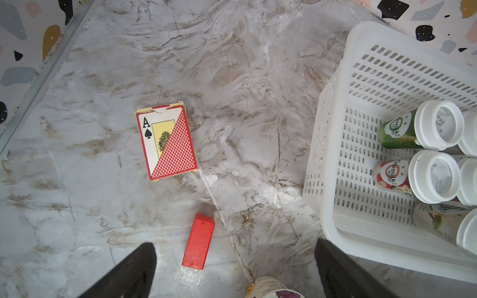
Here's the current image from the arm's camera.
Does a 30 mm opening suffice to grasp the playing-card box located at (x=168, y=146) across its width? nope
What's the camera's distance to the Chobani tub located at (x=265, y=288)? 219 mm
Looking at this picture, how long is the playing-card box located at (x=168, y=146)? 91 mm
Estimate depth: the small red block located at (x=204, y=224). 219 mm
